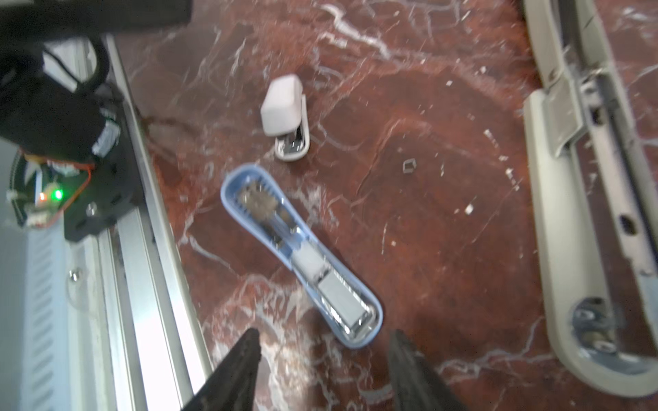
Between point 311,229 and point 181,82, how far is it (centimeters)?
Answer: Approx. 23.6 centimeters
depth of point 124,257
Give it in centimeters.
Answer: Approx. 18.7 centimeters
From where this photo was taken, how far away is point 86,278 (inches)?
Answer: Approx. 7.2 inches
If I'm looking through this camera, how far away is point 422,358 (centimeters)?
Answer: Approx. 7.6 centimeters
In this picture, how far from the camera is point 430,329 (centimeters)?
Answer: Approx. 12.2 centimeters
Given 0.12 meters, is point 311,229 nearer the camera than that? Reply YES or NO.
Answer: NO
